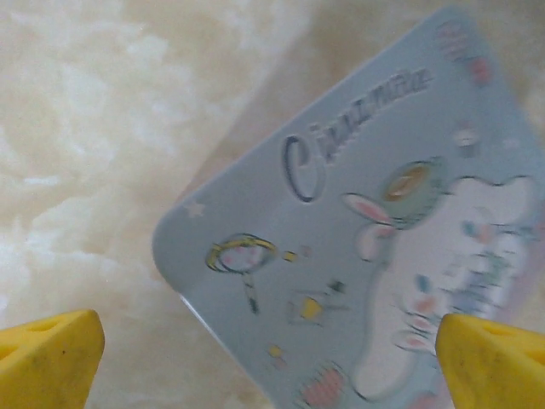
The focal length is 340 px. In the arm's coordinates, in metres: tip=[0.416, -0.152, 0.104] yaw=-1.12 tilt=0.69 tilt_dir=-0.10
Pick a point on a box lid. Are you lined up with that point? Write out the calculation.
Box lid: at (357, 256)
Spot straight below the gripper: (253, 320)
Offset right in the image: about 0.039 m
Offset up in the image: about 0.020 m
Image right, in the arm's axes = (cos(yaw), sin(yaw)) = (cos(-1.12), sin(-1.12)) = (0.436, -0.900)
Image up, in the arm's axes = (-sin(yaw), cos(yaw)) = (0.900, 0.436)
Move = offset right * image right + offset up * image up = 0.039 * (0.436, -0.900) + 0.020 * (0.900, 0.436) = (0.035, -0.026) m
Goal = tip + move = (0.416, -0.152) + (0.035, -0.026) = (0.451, -0.178) m
Distance to move = sqrt(0.035^2 + (-0.026)^2) = 0.044 m
Lined up (within 0.02 m)? 0.044 >= 0.02, so no
